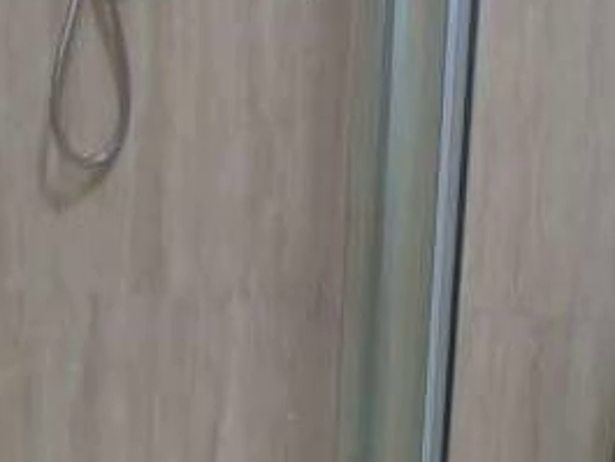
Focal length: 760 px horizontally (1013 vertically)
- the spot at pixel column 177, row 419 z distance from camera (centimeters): 111.1
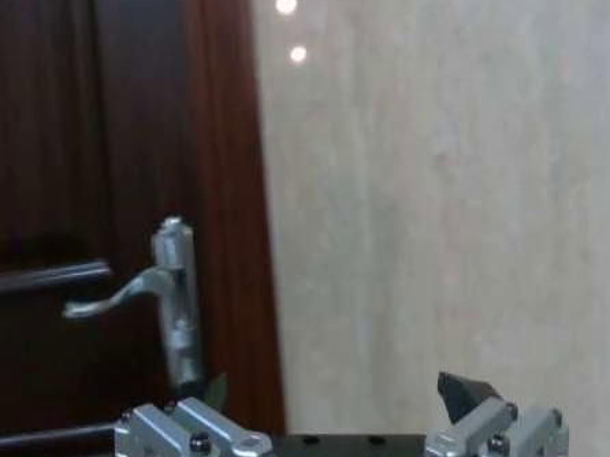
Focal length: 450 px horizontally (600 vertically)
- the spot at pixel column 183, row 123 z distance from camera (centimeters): 50.0
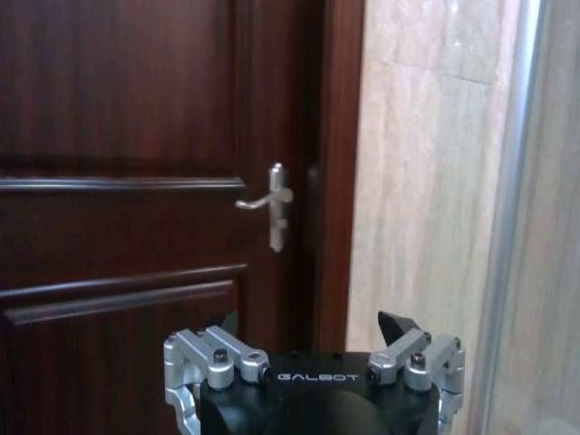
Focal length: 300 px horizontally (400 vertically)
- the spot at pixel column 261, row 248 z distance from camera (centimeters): 69.1
